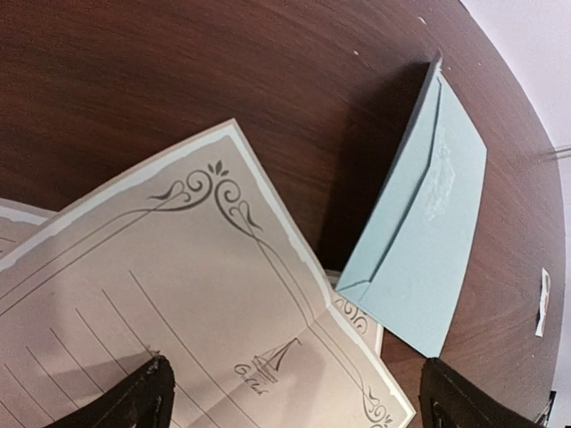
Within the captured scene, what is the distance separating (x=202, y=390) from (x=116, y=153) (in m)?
0.093

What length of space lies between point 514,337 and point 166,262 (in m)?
0.390

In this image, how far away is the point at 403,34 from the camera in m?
0.204

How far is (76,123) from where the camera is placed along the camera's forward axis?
8.5cm

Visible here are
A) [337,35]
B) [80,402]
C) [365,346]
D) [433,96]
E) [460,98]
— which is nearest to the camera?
[80,402]

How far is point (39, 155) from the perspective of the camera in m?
0.078

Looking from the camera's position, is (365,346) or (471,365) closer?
(365,346)

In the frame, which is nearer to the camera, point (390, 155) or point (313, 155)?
point (313, 155)

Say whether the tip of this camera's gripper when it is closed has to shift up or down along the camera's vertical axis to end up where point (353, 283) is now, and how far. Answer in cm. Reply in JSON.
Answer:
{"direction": "up", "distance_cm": 2.4}

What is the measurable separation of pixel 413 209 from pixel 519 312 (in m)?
0.276

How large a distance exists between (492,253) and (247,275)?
0.248 meters

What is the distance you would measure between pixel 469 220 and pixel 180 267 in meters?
0.219

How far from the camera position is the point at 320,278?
0.423ft

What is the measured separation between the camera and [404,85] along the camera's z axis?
191mm

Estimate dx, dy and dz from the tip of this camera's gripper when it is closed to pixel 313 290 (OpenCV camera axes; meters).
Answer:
(0.007, -0.024, 0.032)

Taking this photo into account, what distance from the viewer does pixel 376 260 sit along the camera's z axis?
150 millimetres

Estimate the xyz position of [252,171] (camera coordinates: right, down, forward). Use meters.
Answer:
(-0.017, -0.020, 0.118)

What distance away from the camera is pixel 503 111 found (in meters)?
0.330

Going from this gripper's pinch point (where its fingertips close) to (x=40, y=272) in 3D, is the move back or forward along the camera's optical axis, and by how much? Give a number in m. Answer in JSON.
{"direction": "back", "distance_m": 0.020}

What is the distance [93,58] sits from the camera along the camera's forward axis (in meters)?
0.088

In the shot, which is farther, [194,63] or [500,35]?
[500,35]

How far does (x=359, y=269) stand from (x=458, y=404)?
84mm

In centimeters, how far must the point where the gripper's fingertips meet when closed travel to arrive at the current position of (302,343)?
2.8

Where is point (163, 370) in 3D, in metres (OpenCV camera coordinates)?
(-0.045, 0.051, 0.088)

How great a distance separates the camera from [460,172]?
216 millimetres

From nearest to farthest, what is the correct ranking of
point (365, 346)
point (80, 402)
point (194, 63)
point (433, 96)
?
point (80, 402)
point (194, 63)
point (365, 346)
point (433, 96)

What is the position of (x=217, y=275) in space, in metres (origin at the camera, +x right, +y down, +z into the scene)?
(-0.028, 0.019, 0.105)
